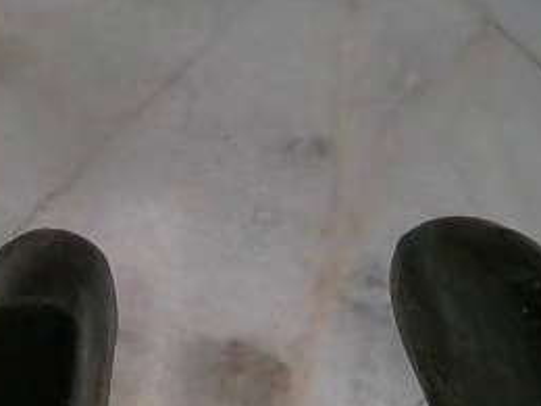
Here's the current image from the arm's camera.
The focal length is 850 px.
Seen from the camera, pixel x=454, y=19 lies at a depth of 69 centimetres.
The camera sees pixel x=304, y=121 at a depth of 67 centimetres.
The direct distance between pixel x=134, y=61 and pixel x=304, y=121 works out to 14 centimetres.
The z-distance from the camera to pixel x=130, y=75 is 65 centimetres.
